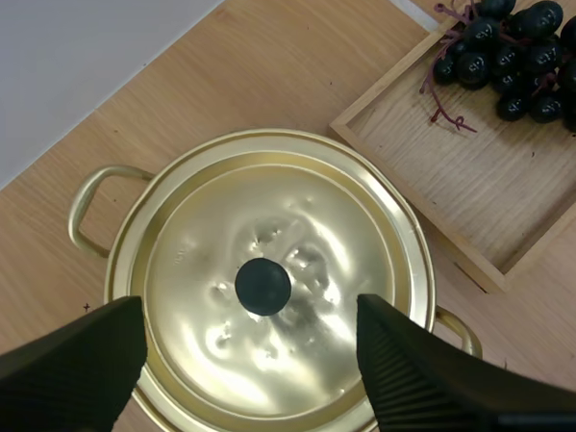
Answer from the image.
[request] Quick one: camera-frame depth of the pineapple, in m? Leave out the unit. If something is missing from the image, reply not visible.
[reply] not visible
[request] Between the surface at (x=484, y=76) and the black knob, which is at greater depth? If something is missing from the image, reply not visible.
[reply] surface at (x=484, y=76)
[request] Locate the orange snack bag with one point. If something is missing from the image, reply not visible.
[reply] not visible
